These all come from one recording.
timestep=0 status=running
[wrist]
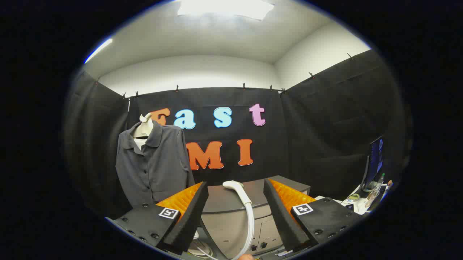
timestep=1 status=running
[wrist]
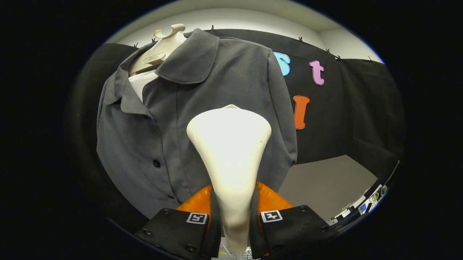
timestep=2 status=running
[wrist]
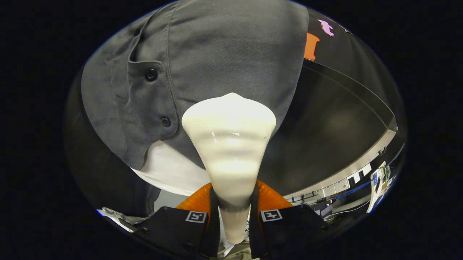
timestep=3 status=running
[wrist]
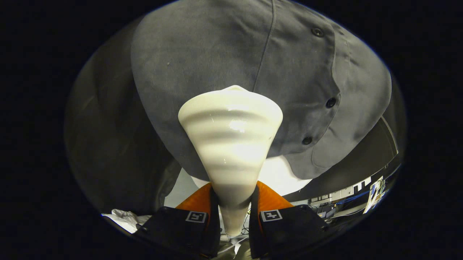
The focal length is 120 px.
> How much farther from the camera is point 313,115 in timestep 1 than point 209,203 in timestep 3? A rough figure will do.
76 centimeters
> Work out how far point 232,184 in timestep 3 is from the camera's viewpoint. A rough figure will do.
10 centimeters
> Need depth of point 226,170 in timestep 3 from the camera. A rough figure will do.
10 centimeters
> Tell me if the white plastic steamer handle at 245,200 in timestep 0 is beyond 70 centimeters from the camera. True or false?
false
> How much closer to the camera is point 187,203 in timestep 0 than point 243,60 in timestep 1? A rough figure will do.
7 centimeters
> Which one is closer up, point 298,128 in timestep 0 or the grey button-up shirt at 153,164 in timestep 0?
the grey button-up shirt at 153,164 in timestep 0
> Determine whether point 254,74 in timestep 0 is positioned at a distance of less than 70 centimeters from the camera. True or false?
false
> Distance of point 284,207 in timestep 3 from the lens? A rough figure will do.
7 centimeters
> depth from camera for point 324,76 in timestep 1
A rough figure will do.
72 centimeters
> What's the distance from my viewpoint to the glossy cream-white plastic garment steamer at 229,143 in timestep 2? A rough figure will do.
11 centimeters
